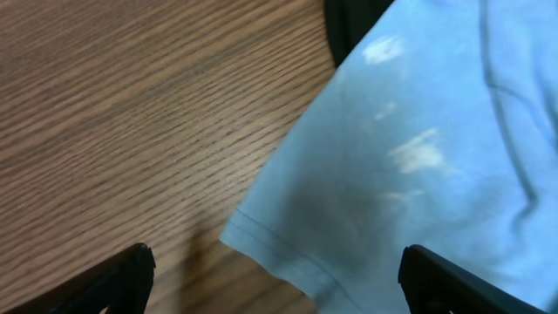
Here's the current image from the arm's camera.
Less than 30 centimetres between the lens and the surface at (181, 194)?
yes

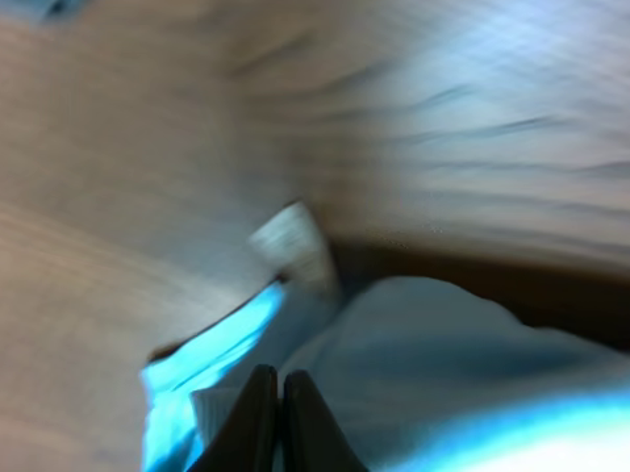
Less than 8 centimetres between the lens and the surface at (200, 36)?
no

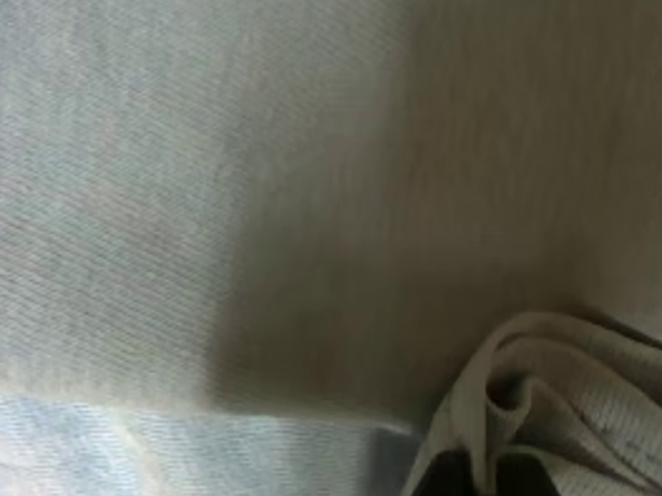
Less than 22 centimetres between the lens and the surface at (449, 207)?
yes

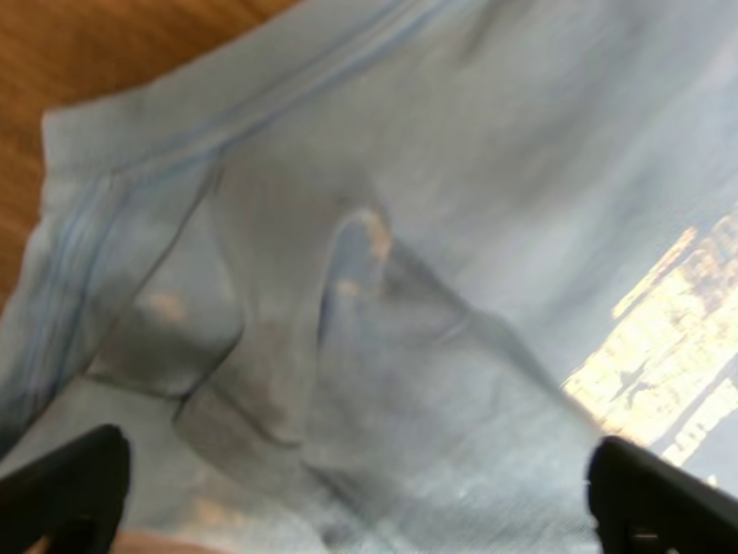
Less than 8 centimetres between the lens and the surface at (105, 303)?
no

